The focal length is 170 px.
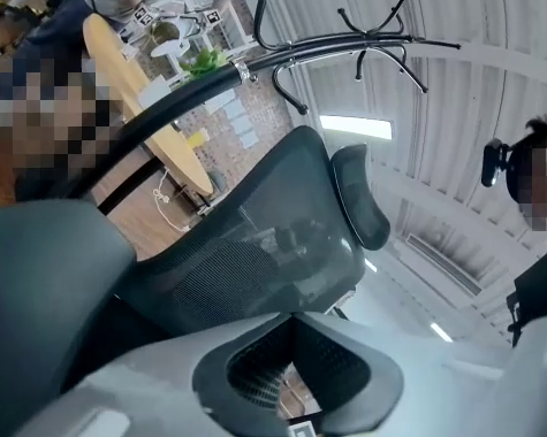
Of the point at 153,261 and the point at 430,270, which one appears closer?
the point at 153,261

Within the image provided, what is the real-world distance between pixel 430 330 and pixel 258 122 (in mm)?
4863

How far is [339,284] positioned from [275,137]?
2714 mm

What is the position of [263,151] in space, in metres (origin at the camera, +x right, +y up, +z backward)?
(-0.174, 1.090, -2.717)

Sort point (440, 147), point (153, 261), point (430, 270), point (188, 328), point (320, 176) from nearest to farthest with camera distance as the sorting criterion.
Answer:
1. point (153, 261)
2. point (188, 328)
3. point (320, 176)
4. point (440, 147)
5. point (430, 270)

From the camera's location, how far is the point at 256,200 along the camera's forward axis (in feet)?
1.031

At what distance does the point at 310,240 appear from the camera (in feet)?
1.294

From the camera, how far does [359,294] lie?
3.609 m

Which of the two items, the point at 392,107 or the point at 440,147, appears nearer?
the point at 440,147

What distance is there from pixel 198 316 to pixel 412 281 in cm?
365.2

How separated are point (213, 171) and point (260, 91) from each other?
1.393 m

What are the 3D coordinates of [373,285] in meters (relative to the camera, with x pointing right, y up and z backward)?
(2.278, -1.546, -3.463)

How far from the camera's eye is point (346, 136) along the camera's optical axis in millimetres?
2362

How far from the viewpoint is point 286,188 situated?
1.122ft

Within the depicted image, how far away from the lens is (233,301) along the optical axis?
31.6 centimetres

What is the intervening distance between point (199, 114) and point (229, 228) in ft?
8.059

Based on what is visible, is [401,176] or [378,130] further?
[401,176]

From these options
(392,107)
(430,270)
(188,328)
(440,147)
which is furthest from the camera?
(430,270)

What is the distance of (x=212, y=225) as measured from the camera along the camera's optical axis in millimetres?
279

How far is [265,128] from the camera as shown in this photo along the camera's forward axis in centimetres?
256.1

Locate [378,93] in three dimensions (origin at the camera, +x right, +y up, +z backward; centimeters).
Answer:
(119.2, 147.0, -157.4)

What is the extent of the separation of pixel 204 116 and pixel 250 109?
26.43 inches

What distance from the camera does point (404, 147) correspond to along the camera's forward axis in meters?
1.708
